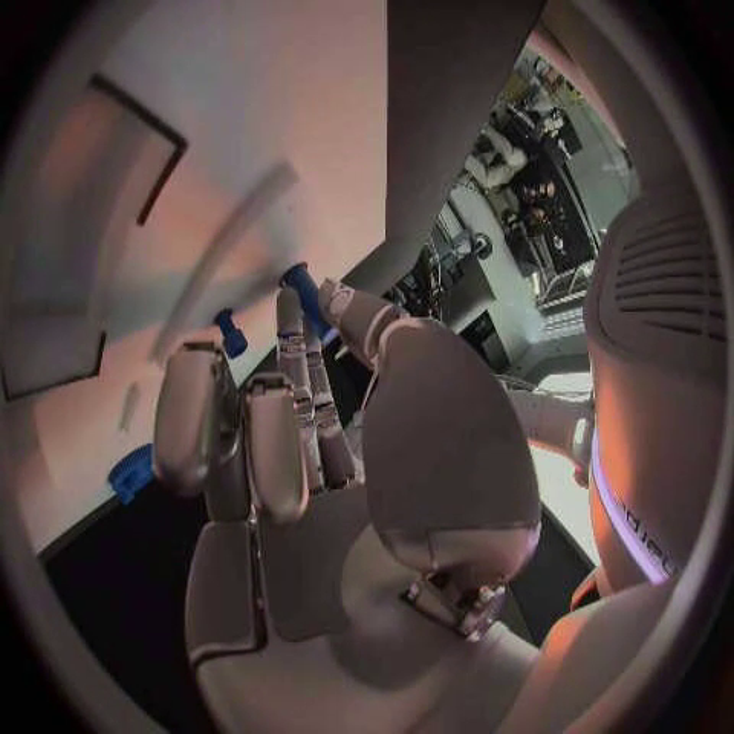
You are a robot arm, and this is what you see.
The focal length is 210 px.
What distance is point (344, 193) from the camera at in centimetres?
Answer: 10.1 cm.
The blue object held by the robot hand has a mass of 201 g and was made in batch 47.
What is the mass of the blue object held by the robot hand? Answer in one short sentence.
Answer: The held blue object has a mass of 201 g.
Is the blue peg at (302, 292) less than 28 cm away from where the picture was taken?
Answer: Yes.
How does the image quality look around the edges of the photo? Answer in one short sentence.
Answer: The edges are dark and distorted, with a round fisheye-style border.
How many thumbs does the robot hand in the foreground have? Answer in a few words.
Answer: Just one thumb.
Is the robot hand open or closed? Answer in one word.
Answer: Closed
